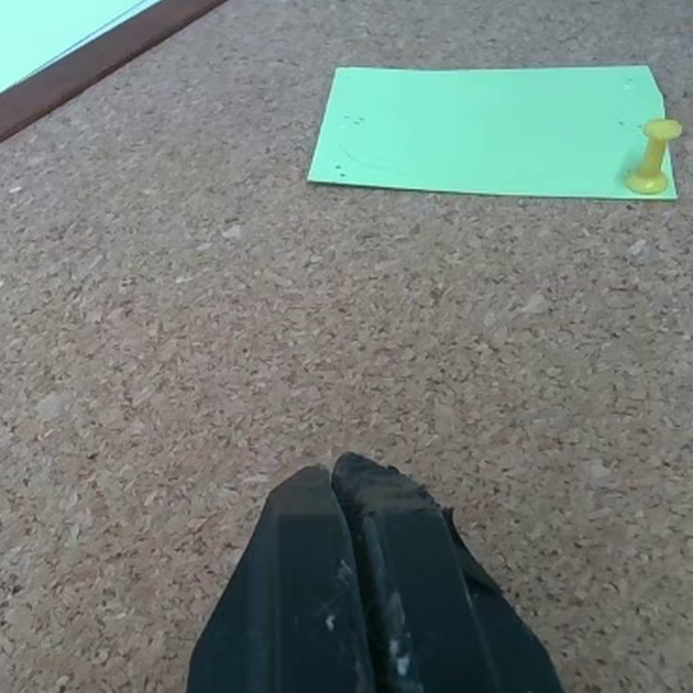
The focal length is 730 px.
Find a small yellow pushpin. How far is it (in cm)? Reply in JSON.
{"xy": [647, 178], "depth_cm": 14.8}
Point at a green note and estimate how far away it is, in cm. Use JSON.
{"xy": [523, 132], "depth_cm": 16.5}
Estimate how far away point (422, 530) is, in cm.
8.0
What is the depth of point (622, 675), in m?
0.088
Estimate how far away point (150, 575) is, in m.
0.104
